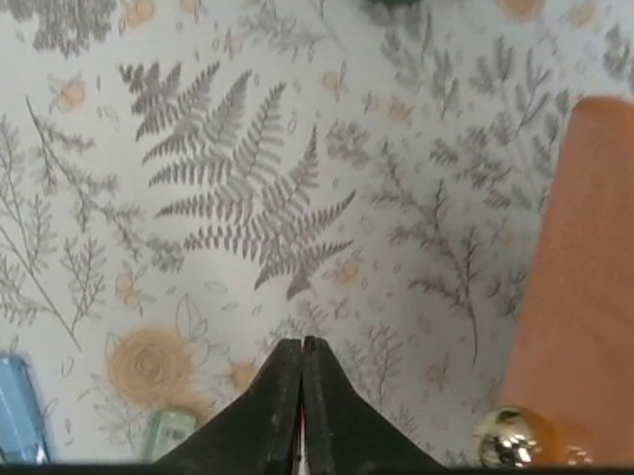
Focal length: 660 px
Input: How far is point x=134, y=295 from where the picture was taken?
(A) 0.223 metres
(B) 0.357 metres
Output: B
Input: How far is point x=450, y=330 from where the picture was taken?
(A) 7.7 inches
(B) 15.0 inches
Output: B
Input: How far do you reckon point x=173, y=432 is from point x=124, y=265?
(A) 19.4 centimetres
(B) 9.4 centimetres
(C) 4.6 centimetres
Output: B
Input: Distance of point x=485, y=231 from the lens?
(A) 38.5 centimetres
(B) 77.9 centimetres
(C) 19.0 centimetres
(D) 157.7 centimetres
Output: A
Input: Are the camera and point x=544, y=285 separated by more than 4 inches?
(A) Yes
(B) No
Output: A
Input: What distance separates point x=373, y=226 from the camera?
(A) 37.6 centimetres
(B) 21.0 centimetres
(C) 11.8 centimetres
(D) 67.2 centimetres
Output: A
